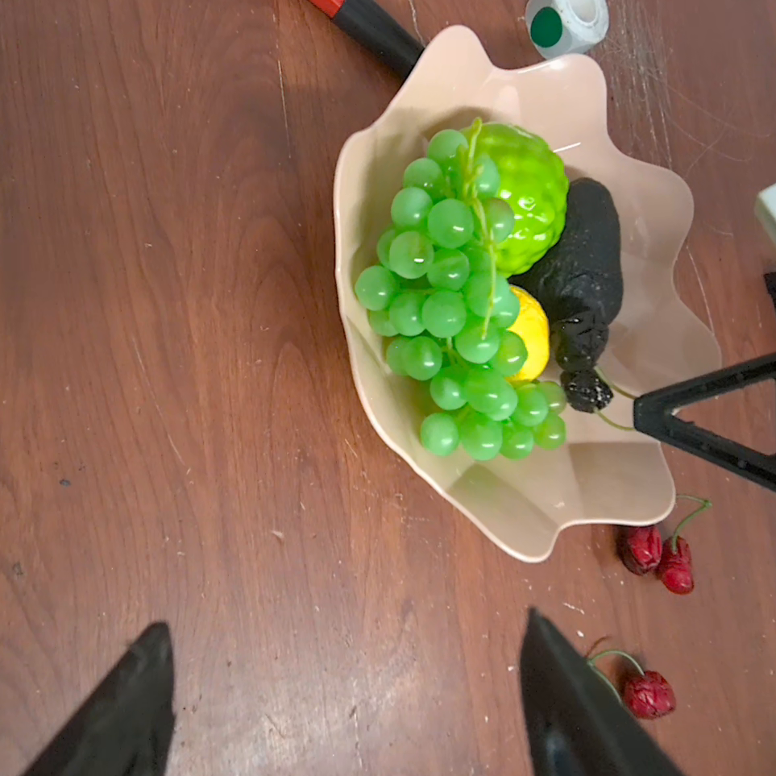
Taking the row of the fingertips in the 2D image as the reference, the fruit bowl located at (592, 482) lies above it.
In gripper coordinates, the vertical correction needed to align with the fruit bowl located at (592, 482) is 11 cm down.
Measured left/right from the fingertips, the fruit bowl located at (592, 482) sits 13 cm right.
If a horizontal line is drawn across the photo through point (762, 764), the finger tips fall above it.
